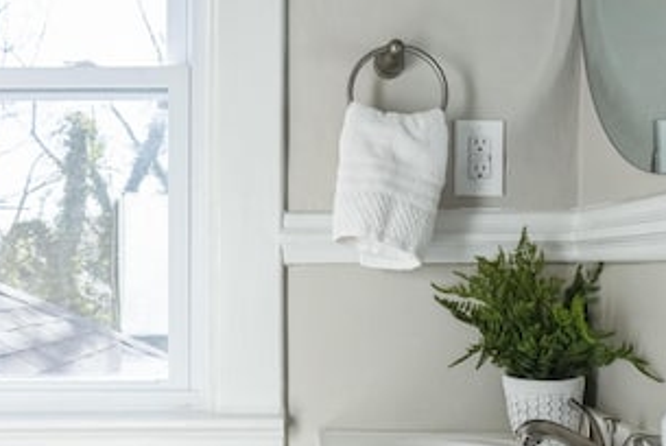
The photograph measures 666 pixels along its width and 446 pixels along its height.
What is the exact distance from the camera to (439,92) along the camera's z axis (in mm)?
1032

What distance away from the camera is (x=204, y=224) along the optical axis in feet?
3.41

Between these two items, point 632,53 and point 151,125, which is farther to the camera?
point 151,125

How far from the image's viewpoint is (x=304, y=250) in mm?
1009

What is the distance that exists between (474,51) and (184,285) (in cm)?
62

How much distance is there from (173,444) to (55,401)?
0.23 meters

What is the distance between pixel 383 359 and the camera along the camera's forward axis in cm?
101

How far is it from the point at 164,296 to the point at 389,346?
40 centimetres

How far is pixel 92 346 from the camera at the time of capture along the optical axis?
3.46ft

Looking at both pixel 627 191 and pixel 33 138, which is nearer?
pixel 627 191

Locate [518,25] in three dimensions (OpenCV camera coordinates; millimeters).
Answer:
(296, -317, 1052)

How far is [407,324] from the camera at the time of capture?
1.02 m

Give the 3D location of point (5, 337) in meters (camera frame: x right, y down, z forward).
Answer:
(-0.57, 0.20, 1.04)

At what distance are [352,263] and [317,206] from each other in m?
0.11

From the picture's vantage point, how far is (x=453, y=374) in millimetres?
1019

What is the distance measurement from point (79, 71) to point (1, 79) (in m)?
0.13

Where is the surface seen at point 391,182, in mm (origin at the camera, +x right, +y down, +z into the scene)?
(83, -57, 929)

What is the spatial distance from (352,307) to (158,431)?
0.37m

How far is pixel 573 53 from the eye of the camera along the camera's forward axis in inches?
41.8

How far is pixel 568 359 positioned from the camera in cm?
89
